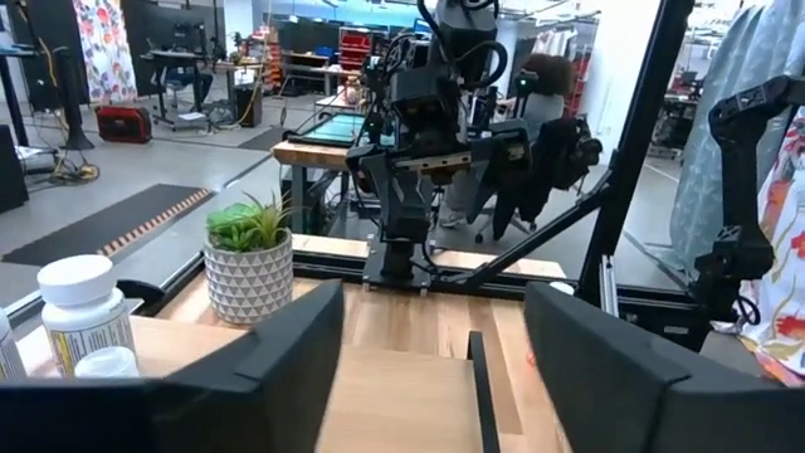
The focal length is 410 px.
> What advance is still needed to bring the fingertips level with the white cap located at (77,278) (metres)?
0.161 metres.
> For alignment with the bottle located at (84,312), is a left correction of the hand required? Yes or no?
Yes.
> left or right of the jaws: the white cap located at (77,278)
Left.
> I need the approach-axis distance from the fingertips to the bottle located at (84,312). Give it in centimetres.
15.7 centimetres.
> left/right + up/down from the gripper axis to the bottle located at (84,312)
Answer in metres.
Left by 0.244 metres, then down by 0.101 metres.
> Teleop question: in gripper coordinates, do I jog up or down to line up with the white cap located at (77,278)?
Down.
